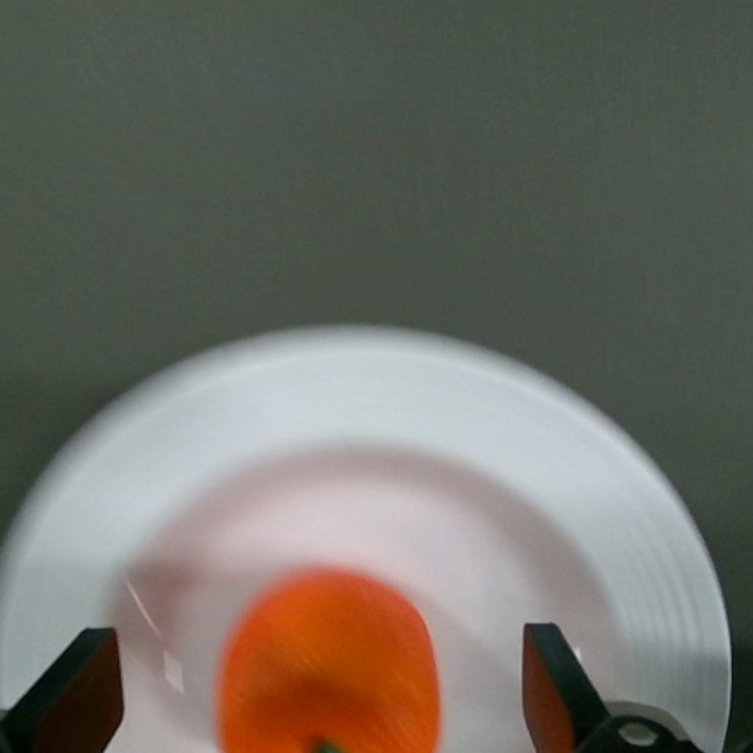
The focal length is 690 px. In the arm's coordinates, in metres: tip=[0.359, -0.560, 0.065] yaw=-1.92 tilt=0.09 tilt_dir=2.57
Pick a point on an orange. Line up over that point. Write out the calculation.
Orange: at (329, 705)
Where the gripper would land: (334, 603)
Gap right in the picture ≈ 0.000 m
Gap up in the picture ≈ -0.020 m
Picture right, in the arm's axes = (cos(yaw), sin(yaw)) = (cos(-1.92), sin(-1.92)) = (-0.342, -0.940)
Picture up, in the arm's axes = (-sin(yaw), cos(yaw)) = (0.940, -0.342)
Move = gap right × picture right + gap up × picture up = 0.000 × (-0.342, -0.940) + (-0.020) × (0.940, -0.342) = (-0.019, 0.007) m
New position = tip + move = (0.359, -0.560) + (-0.019, 0.007) = (0.340, -0.553) m
Distance to move = √((-0.019)² + 0.007²) = 0.02025 m
Lined up before the move (within 0.02 m)? 0.02025 ≥ 0.02, so no
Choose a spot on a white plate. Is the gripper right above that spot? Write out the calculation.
White plate: at (411, 457)
Where the gripper would land: (334, 603)
Gap right in the picture ≈ 0.024 m
Gap up in the picture ≈ 0.040 m
Picture right, in the arm's axes = (cos(yaw), sin(yaw)) = (cos(-1.92), sin(-1.92)) = (-0.342, -0.940)
Picture up, in the arm's axes = (-sin(yaw), cos(yaw)) = (0.940, -0.342)
Move = gap right × picture right + gap up × picture up = 0.024 × (-0.342, -0.940) + 0.040 × (0.940, -0.342) = (0.029, -0.036) m
New position = tip + move = (0.359, -0.560) + (0.029, -0.036) = (0.388, -0.596) m
Distance to move = √(0.029² + (-0.036)²) = 0.046 m
Lined up (within 0.02 m)? 0.046 ≥ 0.02, so no
